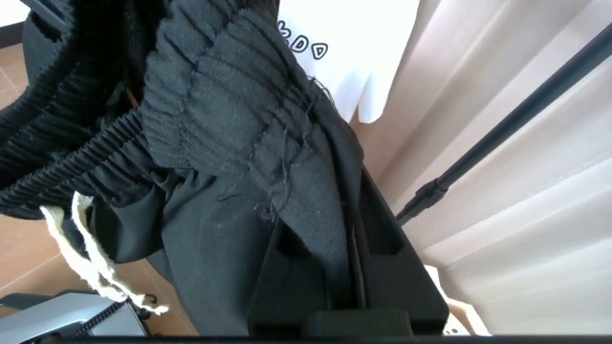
Question: Is the point at (585,306) more than 0.5 m from where the picture was taken?
Answer: Yes

Question: How much distance lies between the point at (489,174) and the point at (463,98), point to point?
Answer: 0.208 m

Question: Which of the point at (497,278) or the point at (489,174) is the shorter distance from the camera?
Answer: The point at (489,174)

Question: Estimate the distance between the camera and the point at (452,81).
Answer: 0.688 m

Question: So how far is the point at (497,278) from the point at (423,204)?
Answer: 0.661 m

Question: How far does the point at (463,98) lie from the point of view of this shot?
Answer: 0.690 m

Question: Can you tell how far the point at (423,204) is from the camera?
Answer: 0.494 m

Question: How far away from the viewer does the point at (507,176) sit?
Answer: 0.724 m

